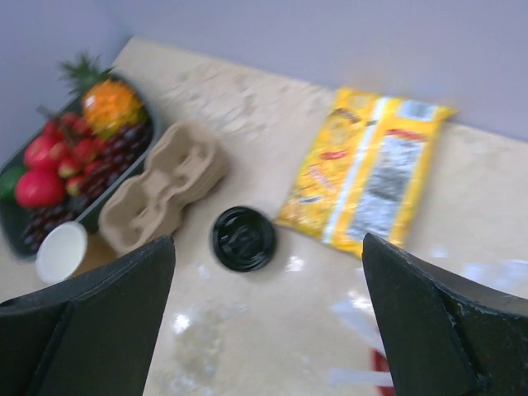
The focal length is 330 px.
Width-wise, the lid at pixel x=242, y=235 comes in at 9.1 cm.
From where the picture was taken, the lid at pixel x=242, y=235 is about 45.9 cm away.
